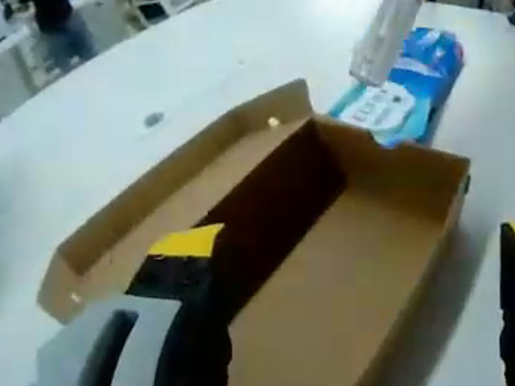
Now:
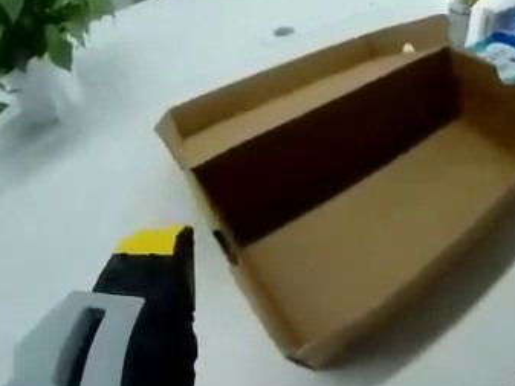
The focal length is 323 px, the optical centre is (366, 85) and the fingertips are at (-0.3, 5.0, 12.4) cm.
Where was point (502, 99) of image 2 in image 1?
[388, 165]
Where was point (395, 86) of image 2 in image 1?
[266, 175]
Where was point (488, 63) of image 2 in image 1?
[359, 128]
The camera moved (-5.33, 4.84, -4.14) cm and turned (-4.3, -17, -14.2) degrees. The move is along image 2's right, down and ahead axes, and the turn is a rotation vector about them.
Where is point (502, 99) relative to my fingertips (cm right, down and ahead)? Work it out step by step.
In image 1: (388, 165)
Lens distortion: small
Corrected for the turn = (388, 165) rotated by (4.3, 17, 14.2) degrees = (468, 159)
Shift in y = 159 − 99 = 60 px
Pixels from centre = 159 − 85 = 74 px
Depth = (focal length × move down − pixels from centre × move ahead) / shift = (323 × 4.84 − 74 × (-4.14)) / 60 = (1563.32 − (-306.36)) / 60 = 1869.68 / 60 = 31.2 cm
Right of the camera ≈ 13.9 cm
Down from the camera ≈ 1.5 cm
Offset = (right, down, depth) − fingertips = (13.9, 1.5, 31.2) − (-0.3, 5.0, 12.4) = (14.2, -3.5, 18.8) cm
Would the fingertips close on that exact spot? no
